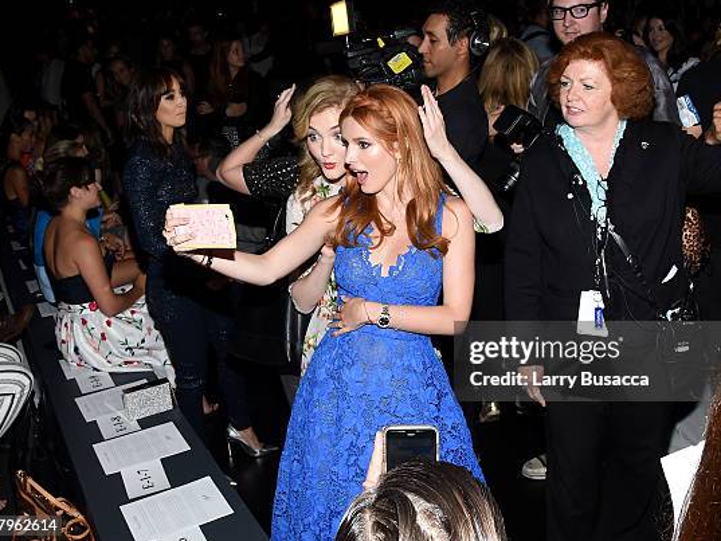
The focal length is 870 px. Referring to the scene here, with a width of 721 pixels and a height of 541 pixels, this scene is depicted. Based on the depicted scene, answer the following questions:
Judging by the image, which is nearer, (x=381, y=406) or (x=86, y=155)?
(x=381, y=406)

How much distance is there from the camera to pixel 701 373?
2.80m

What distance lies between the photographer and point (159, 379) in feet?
11.2

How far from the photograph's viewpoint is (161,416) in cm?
326

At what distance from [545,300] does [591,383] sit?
300 mm

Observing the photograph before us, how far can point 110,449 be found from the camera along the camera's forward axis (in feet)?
9.93

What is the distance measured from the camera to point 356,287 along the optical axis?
2587 millimetres

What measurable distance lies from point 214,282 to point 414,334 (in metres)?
1.30

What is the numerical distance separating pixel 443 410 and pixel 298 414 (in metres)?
0.45

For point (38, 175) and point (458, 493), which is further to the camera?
point (38, 175)

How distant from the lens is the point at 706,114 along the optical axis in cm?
356

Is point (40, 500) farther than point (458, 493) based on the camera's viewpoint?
Yes

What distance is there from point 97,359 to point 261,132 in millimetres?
1240

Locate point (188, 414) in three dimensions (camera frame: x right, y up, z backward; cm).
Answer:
(-74, -62, -379)

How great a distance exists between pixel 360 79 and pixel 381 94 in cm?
87

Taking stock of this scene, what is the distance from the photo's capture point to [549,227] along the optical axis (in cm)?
270

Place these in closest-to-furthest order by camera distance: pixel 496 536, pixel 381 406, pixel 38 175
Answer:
pixel 496 536 → pixel 381 406 → pixel 38 175

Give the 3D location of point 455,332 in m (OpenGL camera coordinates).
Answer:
(0.28, -0.18, -2.56)

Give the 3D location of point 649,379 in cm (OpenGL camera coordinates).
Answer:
(91, -34, -273)

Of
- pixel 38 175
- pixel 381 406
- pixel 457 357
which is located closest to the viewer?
pixel 381 406

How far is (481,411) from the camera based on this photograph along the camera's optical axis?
4117 millimetres

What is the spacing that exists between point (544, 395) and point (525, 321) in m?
0.25

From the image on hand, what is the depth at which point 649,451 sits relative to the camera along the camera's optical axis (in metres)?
2.77
